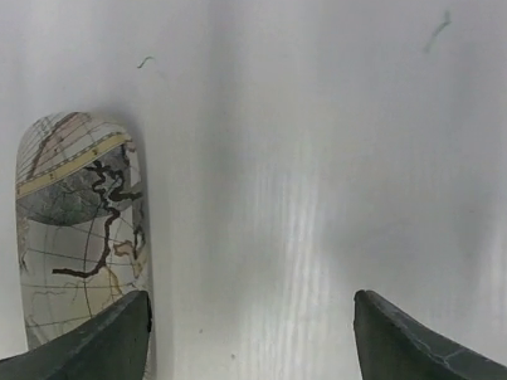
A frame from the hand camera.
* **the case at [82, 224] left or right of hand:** left
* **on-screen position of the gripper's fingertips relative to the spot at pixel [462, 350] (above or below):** above
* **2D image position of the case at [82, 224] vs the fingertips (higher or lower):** higher
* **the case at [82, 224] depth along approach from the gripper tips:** 6.6 cm
